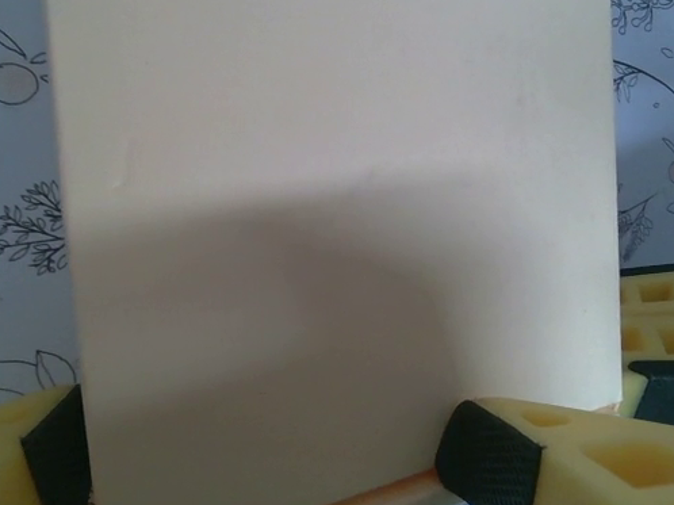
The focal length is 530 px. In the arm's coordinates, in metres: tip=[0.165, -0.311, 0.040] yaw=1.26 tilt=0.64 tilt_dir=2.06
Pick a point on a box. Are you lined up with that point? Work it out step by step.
Box: at (326, 165)
Going straight down, the gripper lands at: (300, 413)
Error right in the image: about -0.003 m
Error up in the image: about 0.042 m
Image right, in the arm's axes = (cos(yaw), sin(yaw)) = (cos(1.26), sin(1.26)) = (0.306, 0.952)
Image up, in the arm's axes = (-sin(yaw), cos(yaw)) = (-0.952, 0.306)
Move = error right * image right + error up * image up = -0.003 * (0.306, 0.952) + 0.042 * (-0.952, 0.306) = (-0.041, 0.010) m
Target = tip + move = (0.165, -0.311) + (-0.041, 0.010) = (0.124, -0.301) m
Distance to move = sqrt((-0.041)^2 + 0.010^2) = 0.042 m
Lined up (within 0.02 m)? 0.042 >= 0.02, so no
